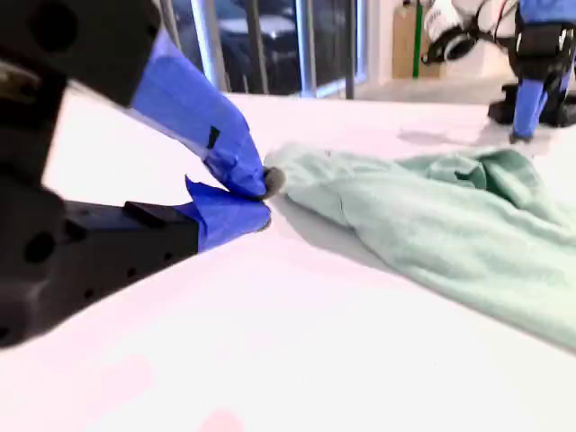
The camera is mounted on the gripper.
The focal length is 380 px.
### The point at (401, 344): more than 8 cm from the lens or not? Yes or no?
yes

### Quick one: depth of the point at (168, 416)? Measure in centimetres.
14.9 cm

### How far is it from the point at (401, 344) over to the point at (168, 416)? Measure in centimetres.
9.7 cm

